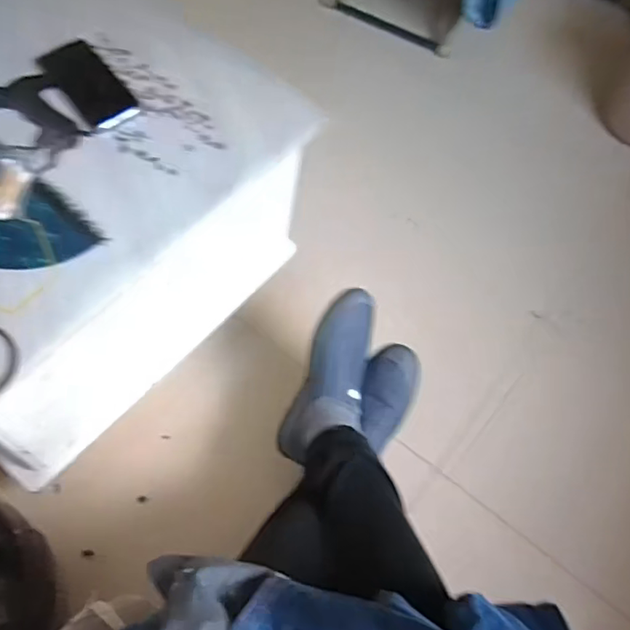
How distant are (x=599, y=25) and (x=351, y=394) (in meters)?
1.31

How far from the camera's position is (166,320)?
832 mm

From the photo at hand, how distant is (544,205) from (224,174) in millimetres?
1092

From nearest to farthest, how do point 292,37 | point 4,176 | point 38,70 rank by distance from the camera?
point 4,176, point 38,70, point 292,37

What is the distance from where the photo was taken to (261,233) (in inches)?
35.02

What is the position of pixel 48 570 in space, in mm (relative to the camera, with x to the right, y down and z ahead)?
(-308, 292, 598)

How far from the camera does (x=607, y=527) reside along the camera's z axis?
47.04 inches

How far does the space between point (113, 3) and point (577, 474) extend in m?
1.22

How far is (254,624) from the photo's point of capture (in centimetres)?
39.3

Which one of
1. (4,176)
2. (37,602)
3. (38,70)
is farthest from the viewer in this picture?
(38,70)

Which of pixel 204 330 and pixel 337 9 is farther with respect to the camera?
pixel 337 9

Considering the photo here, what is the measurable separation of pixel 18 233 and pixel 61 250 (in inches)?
2.23

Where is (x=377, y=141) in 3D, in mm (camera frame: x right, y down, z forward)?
(149, -466, 1581)

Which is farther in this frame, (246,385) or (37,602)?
(246,385)

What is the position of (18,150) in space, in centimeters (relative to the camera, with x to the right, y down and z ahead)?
(-37.8, -20.7, 67.5)

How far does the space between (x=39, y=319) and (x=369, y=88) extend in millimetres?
1239

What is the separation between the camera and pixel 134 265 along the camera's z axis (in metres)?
0.62

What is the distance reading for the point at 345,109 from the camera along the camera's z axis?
5.207 feet

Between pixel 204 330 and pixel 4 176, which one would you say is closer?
pixel 4 176

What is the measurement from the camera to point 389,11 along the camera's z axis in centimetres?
154.7

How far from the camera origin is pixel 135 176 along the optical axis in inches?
27.09

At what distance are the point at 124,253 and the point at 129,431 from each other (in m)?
0.39

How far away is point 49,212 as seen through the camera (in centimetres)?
63.7
